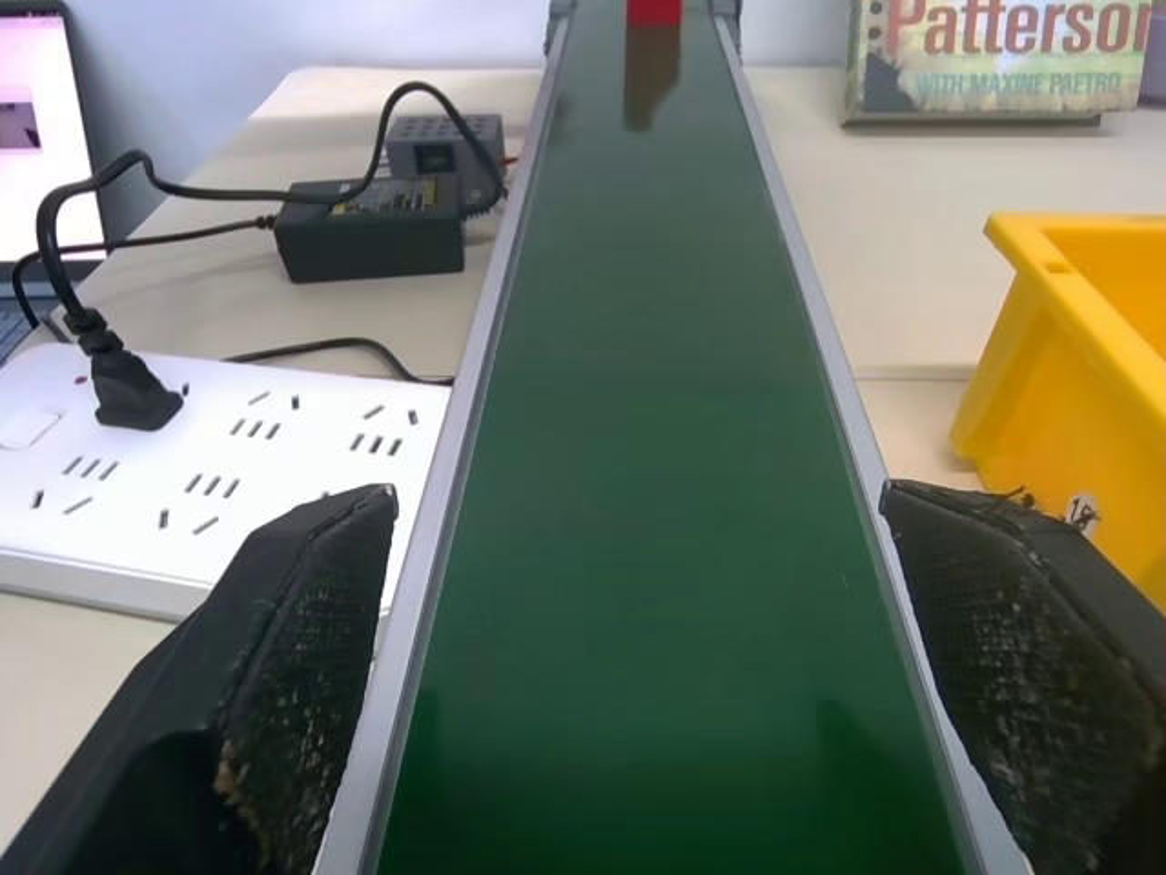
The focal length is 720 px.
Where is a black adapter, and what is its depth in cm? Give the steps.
Position in the image: (403, 228)
Endpoints: (276, 236), (461, 222)
Span in pixels = √((461 − 276)² + (236 − 222)²) = 186 px
Actual span ≈ 8.9 cm
Depth = focal length × actual span / span in pixels = 720 × 8.9 / 186 = 34.5 cm
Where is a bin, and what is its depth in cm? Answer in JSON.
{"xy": [1063, 411], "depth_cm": 18.8}
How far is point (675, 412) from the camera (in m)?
0.161
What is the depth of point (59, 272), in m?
0.215
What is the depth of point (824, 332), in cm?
18.4
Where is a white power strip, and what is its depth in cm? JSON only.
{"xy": [122, 520], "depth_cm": 20.8}
